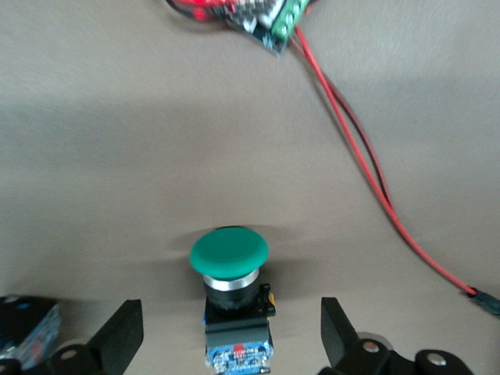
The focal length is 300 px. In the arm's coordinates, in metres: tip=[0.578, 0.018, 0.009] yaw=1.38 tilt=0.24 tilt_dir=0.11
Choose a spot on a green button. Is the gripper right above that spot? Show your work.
Green button: pixel (230, 269)
Where the gripper would land: (233, 305)
Error right in the picture ≈ 0.000 m
Error up in the picture ≈ 0.032 m
Picture right, in the arm's axes = (cos(yaw), sin(yaw)) = (cos(1.38), sin(1.38)) = (0.190, 0.982)
Picture up, in the arm's axes = (-sin(yaw), cos(yaw)) = (-0.982, 0.190)
Move = error right × picture right + error up × picture up = 0.000 × (0.190, 0.982) + 0.032 × (-0.982, 0.190) = (-0.031, 0.006) m
Target = tip + move = (0.578, 0.018) + (-0.031, 0.006) = (0.547, 0.024) m
Distance to move = √((-0.031)² + 0.006²) = 0.032 m
Lined up (within 0.02 m)? 0.032 ≥ 0.02, so no
